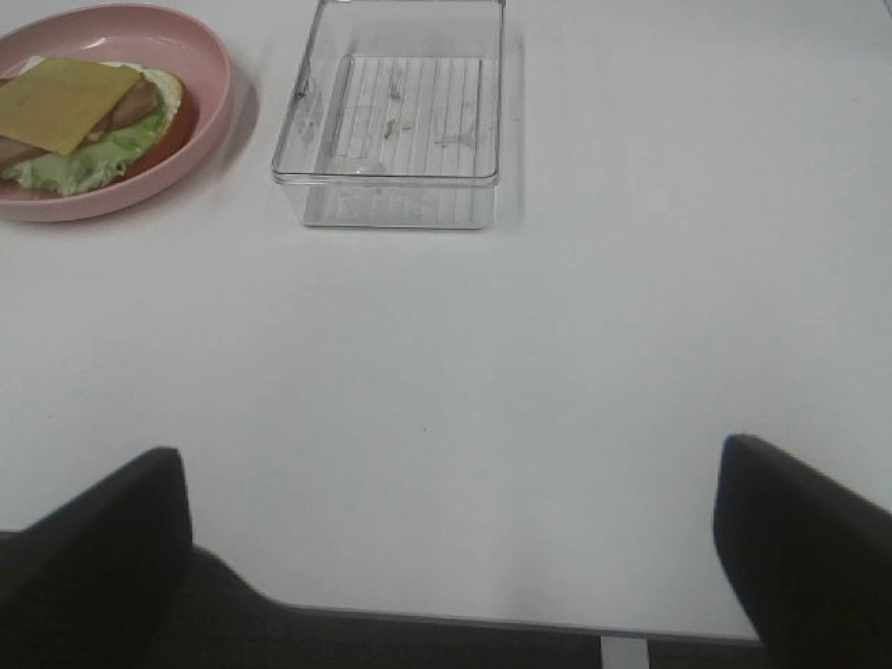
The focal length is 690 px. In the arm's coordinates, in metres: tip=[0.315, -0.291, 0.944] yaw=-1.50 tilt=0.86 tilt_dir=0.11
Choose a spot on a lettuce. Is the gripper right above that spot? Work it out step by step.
Lettuce: pixel (94, 166)
Going straight down, the gripper lands at: (460, 608)
Error right in the image ≈ -0.224 m
Error up in the image ≈ 0.260 m
Image right, in the arm's axes = (cos(yaw), sin(yaw)) = (cos(-1.50), sin(-1.50)) = (0.071, -0.997)
Image up, in the arm's axes = (-sin(yaw), cos(yaw)) = (0.997, 0.071)
Move = error right × image right + error up × image up = -0.224 × (0.071, -0.997) + 0.260 × (0.997, 0.071) = (0.243, 0.242) m
Target = tip + move = (0.315, -0.291) + (0.243, 0.242) = (0.558, -0.049) m
Length of the move = √(0.243² + 0.242²) = 0.343 m
Lined up (within 0.02 m)? 0.343 ≥ 0.02, so no
